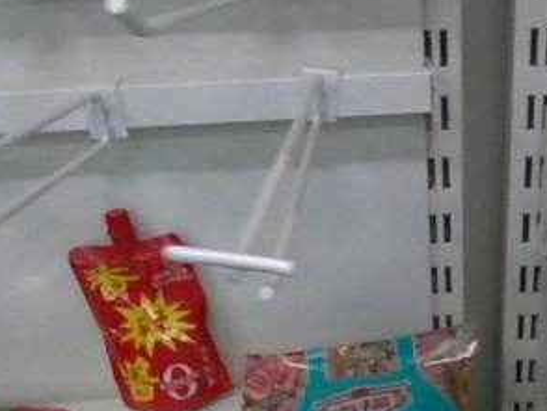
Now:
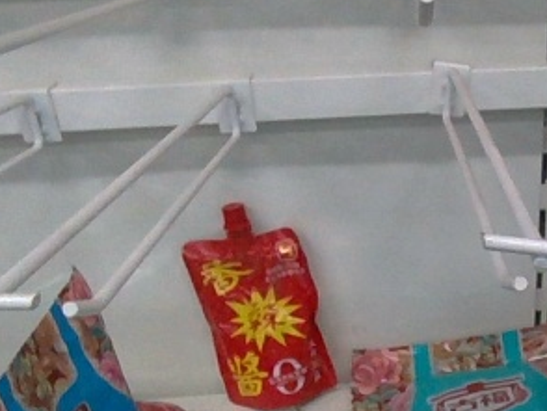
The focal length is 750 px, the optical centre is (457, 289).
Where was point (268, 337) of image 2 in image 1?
[158, 342]
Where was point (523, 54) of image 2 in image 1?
[400, 59]
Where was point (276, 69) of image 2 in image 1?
[146, 75]
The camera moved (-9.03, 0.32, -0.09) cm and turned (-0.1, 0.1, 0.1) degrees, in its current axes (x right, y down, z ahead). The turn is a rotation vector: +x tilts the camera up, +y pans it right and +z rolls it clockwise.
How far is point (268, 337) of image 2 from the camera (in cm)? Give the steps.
In image 1: (158, 342)
Lens distortion: small
Without the rotation = (158, 342) rotated by (0.1, -0.1, -0.1) degrees = (157, 341)
Disparity in x = 157 - 268 = -111 px
Pixels from centre = 157 - 457 = -300 px
Depth = (focal length * move right - pixels from centre * move ahead) / disparity = (750 * (-9.03) - (-300) * (-0.09)) / (-111) = (-6772.5 - 27) / (-111) = -6799.5 / (-111) = 61.3 cm
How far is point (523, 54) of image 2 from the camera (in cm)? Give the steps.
In image 1: (400, 59)
Lens distortion: small
Without the rotation = (400, 59) rotated by (0.1, -0.1, -0.1) degrees = (398, 58)
Disparity in x = 398 - 523 = -125 px
Pixels from centre = 398 - 457 = -59 px
Depth = (focal length * move right - pixels from centre * move ahead) / disparity = (750 * (-9.03) - (-59) * (-0.09)) / (-125) = (-6772.5 - 5.31) / (-125) = -6777.81 / (-125) = 54.2 cm
